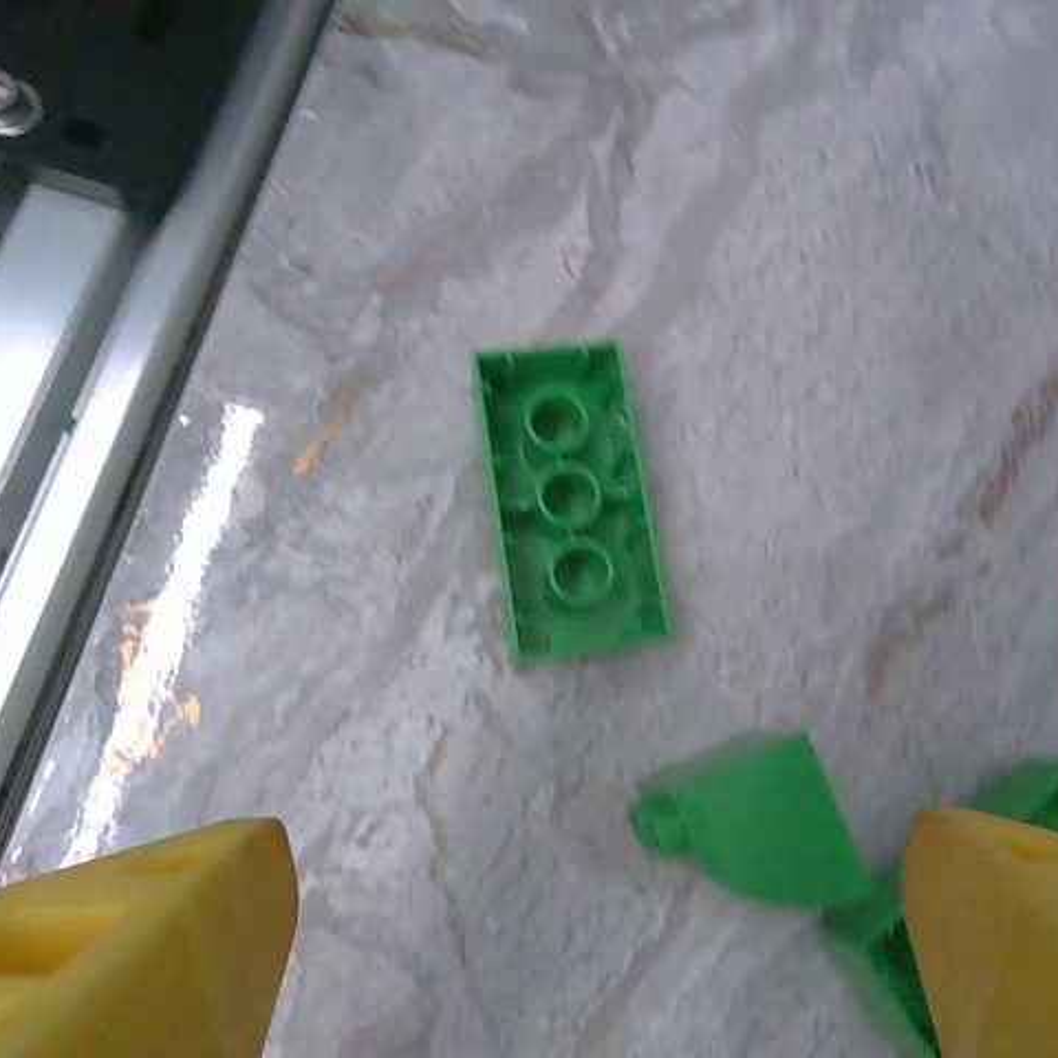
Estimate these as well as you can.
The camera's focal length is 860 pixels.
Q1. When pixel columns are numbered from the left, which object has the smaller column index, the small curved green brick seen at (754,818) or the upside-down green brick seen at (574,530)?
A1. the upside-down green brick

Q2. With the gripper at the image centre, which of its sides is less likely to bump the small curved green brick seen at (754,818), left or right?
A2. left

